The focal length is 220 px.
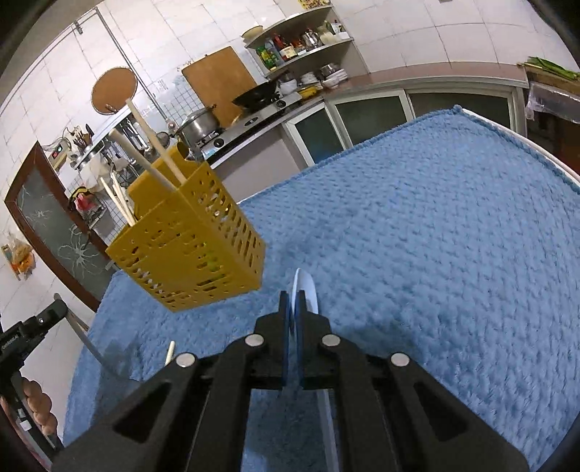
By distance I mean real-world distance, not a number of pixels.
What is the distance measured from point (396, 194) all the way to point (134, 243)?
0.950 feet

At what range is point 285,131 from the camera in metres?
1.118

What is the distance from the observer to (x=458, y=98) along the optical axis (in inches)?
21.47

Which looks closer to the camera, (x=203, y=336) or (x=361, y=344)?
(x=361, y=344)

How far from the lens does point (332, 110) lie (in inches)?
44.99

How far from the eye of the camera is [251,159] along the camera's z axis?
1.124 meters

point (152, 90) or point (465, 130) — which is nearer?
point (465, 130)

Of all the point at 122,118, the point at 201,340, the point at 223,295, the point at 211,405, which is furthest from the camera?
the point at 122,118

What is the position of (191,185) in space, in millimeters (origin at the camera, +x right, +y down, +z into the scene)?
(-86, -46, 178)

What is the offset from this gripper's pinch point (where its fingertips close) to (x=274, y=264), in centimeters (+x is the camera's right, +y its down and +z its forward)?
(-1.8, -0.8, 11.6)

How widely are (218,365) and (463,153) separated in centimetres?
33.5

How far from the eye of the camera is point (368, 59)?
1151 mm

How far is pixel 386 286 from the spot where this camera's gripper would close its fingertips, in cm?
8.1

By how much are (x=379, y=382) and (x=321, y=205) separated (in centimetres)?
24.2

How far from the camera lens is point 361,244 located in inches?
8.07

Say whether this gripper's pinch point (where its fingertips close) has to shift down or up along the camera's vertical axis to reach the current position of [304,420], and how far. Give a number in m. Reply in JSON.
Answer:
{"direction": "down", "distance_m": 0.085}

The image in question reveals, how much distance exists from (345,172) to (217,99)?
4.808 feet

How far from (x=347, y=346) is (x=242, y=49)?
6.394 feet

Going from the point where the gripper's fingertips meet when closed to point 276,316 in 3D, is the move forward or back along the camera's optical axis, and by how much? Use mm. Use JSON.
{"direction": "back", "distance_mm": 30}

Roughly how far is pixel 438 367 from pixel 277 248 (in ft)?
0.683

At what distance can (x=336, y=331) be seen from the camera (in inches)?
6.11

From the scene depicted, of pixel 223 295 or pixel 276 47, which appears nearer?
pixel 223 295

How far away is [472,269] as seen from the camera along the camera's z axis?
128 mm

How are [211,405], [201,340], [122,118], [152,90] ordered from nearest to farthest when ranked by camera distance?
1. [211,405]
2. [201,340]
3. [122,118]
4. [152,90]

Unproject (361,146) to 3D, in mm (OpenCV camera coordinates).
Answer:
(124, -161, 353)

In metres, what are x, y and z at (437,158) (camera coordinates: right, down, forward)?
(0.195, -0.105, 0.236)

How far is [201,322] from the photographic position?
0.758 feet
